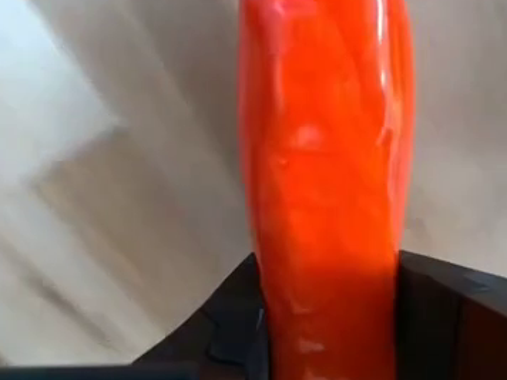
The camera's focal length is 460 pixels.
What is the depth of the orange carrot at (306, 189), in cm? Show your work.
Physical size ≈ 2.7 cm
Edge pixels: (247, 189), (406, 189)
Size in the image = 406 - 247 = 159 px
Depth = focal length × physical size / size in the image = 460 × 2.7 / 159 = 7.8 cm
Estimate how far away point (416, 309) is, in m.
0.07
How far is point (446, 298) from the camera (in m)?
0.07
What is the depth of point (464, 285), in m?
0.07
